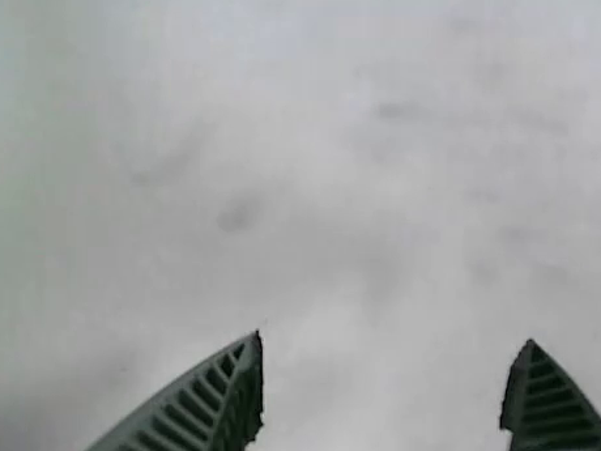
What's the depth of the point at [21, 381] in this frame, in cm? 14.5 centimetres
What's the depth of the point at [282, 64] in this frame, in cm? 14.9 centimetres
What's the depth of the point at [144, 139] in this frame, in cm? 14.8 centimetres
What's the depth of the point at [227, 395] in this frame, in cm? 10.6 centimetres
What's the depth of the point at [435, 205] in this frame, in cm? 14.7 centimetres
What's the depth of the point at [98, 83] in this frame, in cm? 14.9 centimetres
